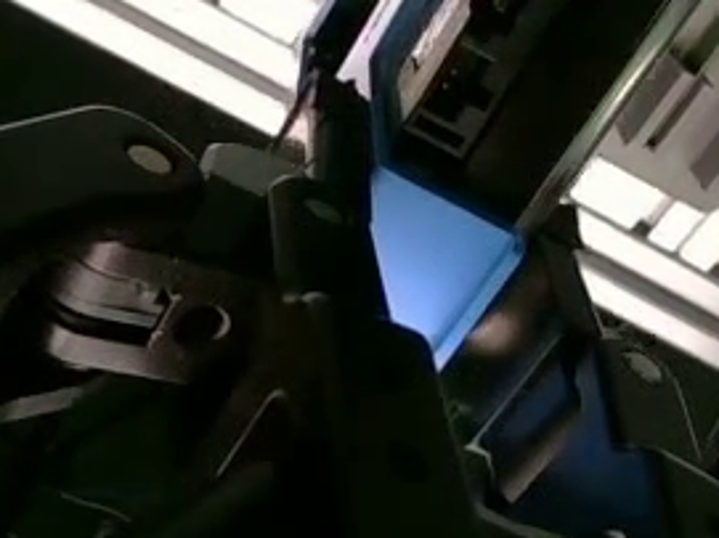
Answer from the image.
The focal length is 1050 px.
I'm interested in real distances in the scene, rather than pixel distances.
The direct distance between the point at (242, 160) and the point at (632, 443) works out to 5.5 centimeters.
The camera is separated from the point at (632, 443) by 10.6 centimeters.
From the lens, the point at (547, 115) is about 13.5 centimeters away.
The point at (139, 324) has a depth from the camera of 10.6 centimeters.
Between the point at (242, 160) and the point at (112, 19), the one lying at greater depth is the point at (112, 19).
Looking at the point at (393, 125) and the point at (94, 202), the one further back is the point at (393, 125).
